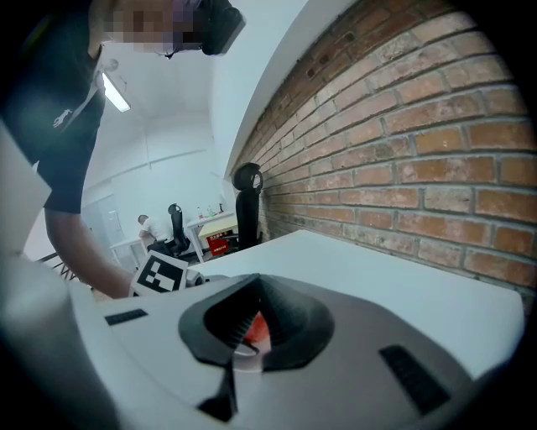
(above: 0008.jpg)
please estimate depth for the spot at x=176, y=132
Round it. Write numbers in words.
one hundred eighty-five centimetres
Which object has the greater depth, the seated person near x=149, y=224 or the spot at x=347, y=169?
the seated person near x=149, y=224
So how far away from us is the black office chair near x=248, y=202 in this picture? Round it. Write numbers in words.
sixty-nine centimetres
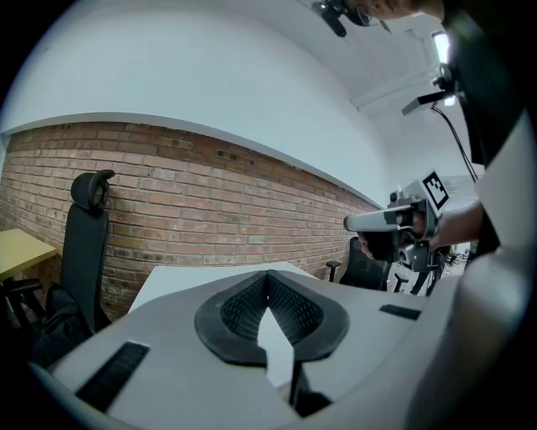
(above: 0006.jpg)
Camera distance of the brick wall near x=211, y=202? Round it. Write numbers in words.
sixty-one centimetres
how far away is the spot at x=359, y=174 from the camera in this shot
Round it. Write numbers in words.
one hundred twenty-two centimetres
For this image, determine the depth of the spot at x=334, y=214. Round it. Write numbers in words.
one hundred eighteen centimetres
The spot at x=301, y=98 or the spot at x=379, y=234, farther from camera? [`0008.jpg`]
the spot at x=301, y=98
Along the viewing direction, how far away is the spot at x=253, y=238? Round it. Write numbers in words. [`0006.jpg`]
seventy-four centimetres
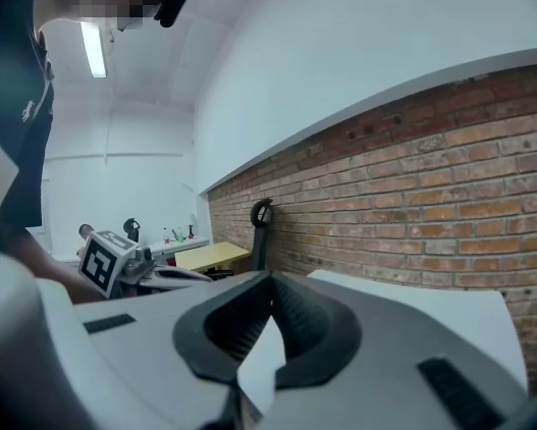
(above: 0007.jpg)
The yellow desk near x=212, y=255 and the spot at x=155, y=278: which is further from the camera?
the yellow desk near x=212, y=255
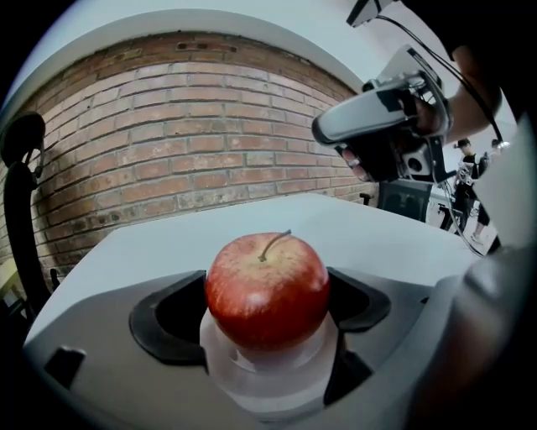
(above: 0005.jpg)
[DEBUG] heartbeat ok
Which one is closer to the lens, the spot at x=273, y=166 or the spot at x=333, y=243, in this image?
the spot at x=333, y=243
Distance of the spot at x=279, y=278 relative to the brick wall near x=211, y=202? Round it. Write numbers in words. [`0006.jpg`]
sixty-one centimetres
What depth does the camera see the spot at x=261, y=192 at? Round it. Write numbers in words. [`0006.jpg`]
seventy-five centimetres
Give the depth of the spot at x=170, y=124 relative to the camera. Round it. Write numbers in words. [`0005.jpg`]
twenty-seven centimetres
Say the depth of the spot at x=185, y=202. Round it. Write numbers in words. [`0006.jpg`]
fifty-five centimetres
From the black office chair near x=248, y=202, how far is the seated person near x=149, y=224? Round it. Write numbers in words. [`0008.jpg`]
one hundred eighty-nine centimetres
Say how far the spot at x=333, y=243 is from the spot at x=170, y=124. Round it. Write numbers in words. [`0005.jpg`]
fifty-two centimetres
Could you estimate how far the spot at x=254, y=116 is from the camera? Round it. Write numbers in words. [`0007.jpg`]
eighty-two centimetres
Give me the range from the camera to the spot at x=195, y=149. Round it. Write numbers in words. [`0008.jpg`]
two hundred four centimetres
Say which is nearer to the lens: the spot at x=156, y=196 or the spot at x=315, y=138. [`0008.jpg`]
the spot at x=315, y=138
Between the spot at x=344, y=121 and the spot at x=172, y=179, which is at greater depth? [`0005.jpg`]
the spot at x=172, y=179
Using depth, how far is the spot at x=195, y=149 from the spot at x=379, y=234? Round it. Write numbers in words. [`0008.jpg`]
two hundred seventy centimetres
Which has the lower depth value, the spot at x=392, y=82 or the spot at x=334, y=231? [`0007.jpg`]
the spot at x=392, y=82
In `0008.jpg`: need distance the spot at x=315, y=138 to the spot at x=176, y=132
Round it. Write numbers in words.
two hundred sixty-nine centimetres
